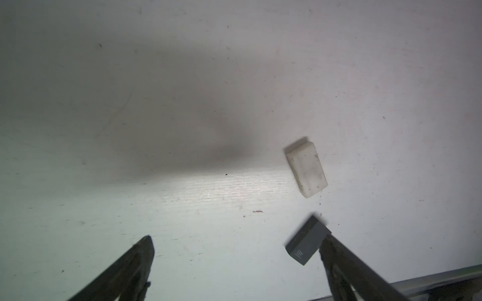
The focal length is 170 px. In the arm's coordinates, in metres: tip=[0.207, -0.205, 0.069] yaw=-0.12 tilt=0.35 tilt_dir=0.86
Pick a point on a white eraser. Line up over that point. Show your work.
White eraser: at (306, 167)
Where the gripper would land: (225, 196)
Error right in the picture: about 0.071 m
Error up in the picture: about 0.024 m
Picture right, in the arm's axes = (cos(yaw), sin(yaw)) = (cos(-0.12), sin(-0.12)) = (0.993, -0.120)
Picture up, in the arm's axes = (-sin(yaw), cos(yaw)) = (0.120, 0.993)
Move = error right * picture right + error up * picture up = 0.071 * (0.993, -0.120) + 0.024 * (0.120, 0.993) = (0.073, 0.015) m
Goal = tip + move = (0.207, -0.205) + (0.073, 0.015) = (0.280, -0.190) m
Length of the move = sqrt(0.073^2 + 0.015^2) = 0.075 m
Lined up before moving (within 0.02 m)? 0.075 >= 0.02, so no
